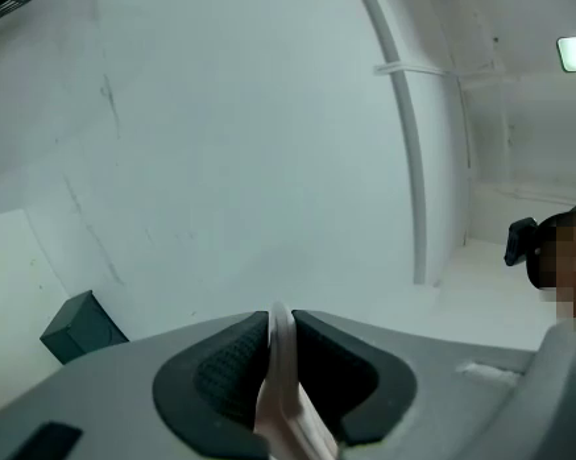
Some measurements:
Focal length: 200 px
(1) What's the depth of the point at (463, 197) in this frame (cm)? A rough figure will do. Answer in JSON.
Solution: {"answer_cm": 141}
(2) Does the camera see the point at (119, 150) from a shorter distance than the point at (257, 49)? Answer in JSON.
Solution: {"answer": true}
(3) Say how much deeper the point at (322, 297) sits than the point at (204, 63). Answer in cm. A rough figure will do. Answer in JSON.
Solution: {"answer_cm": 38}
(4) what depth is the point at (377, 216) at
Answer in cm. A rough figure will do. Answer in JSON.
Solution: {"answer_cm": 85}
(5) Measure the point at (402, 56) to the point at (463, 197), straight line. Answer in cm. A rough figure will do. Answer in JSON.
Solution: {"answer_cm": 133}
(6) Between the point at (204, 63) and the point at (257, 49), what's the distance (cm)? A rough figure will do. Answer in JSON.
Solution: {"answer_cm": 17}
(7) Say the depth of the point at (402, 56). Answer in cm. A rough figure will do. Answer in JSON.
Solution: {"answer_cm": 70}
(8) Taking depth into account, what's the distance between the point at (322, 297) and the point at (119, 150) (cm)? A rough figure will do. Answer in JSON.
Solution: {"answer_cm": 79}
